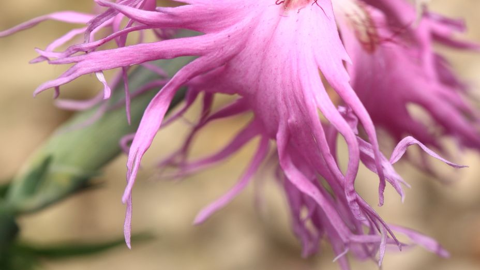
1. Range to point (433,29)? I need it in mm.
74 mm
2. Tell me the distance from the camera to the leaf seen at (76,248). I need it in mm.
79 mm
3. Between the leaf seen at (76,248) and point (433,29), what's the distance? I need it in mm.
34 mm
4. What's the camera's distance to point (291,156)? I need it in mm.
63 mm
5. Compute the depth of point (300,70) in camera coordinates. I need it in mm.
60 mm
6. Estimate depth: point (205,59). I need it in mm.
59 mm
